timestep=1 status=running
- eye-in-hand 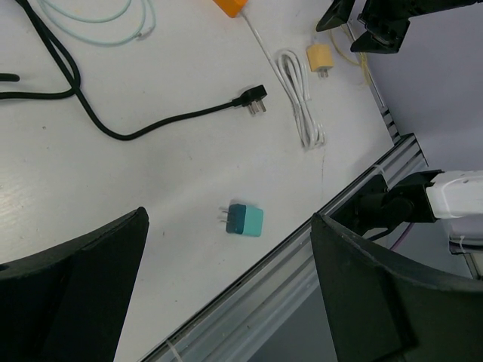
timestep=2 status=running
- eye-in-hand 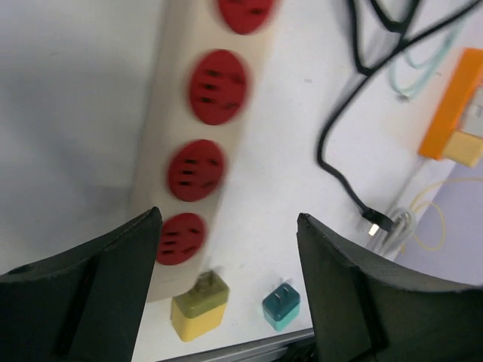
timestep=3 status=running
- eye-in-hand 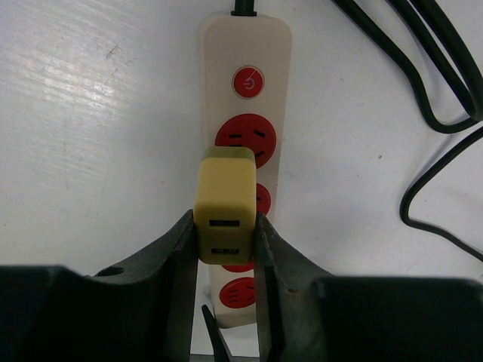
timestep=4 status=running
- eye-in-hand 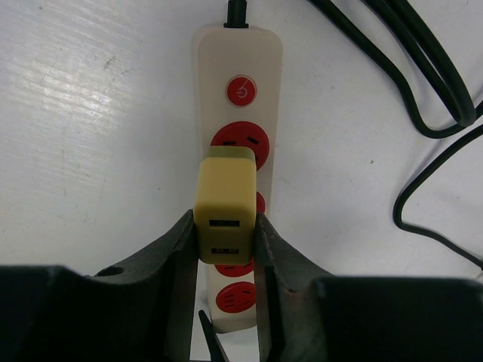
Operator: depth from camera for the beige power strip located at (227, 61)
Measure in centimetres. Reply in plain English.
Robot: About 15.4 cm from the camera.
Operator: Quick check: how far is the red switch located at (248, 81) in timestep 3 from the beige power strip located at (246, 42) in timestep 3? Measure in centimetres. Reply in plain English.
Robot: Roughly 1.9 cm.
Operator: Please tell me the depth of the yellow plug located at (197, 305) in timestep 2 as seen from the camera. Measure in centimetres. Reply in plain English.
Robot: Roughly 22.8 cm.
